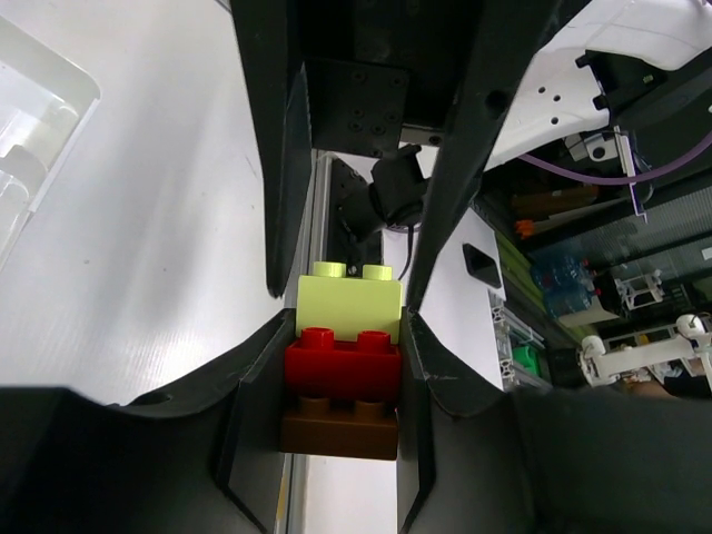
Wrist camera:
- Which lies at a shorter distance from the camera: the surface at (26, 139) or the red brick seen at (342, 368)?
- The red brick seen at (342, 368).
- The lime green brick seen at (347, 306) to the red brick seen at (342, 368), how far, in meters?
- ~0.022 m.
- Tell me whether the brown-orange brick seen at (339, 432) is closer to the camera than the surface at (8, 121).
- Yes.
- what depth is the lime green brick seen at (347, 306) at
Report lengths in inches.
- ~5.3 in.
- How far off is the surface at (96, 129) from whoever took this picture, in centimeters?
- ~37.7 cm.
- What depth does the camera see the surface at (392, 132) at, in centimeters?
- ~18.4 cm.
